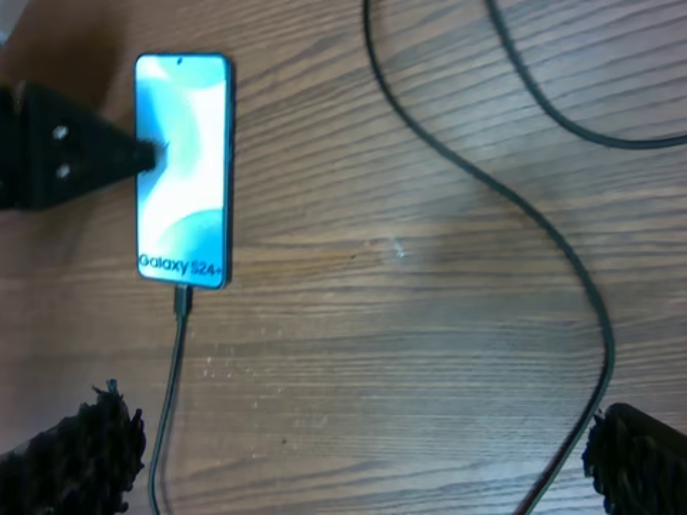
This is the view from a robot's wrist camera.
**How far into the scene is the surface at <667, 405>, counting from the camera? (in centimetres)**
25.6 centimetres

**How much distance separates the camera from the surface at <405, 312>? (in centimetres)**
29.9 centimetres

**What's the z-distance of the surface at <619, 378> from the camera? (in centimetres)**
26.3 centimetres

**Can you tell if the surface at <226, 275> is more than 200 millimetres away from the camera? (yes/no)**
yes

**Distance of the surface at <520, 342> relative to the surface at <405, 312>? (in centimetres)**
7.3 centimetres

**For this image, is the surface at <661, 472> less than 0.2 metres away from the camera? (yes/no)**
yes

